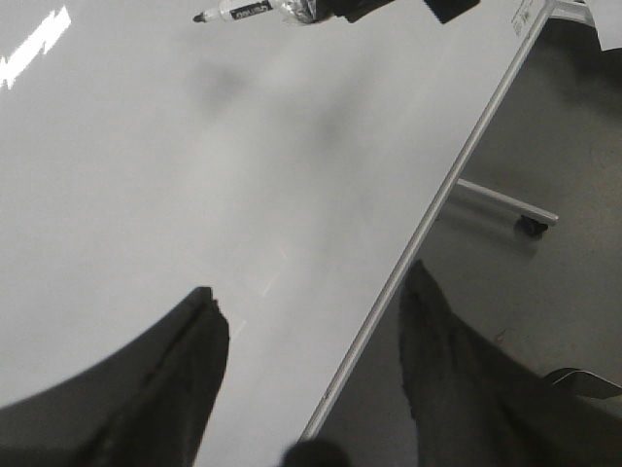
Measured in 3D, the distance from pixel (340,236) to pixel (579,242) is 101 cm.
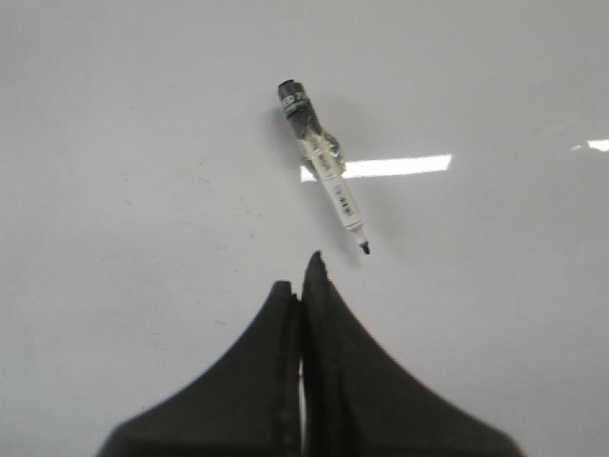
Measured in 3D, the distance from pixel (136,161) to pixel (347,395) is 31 cm.
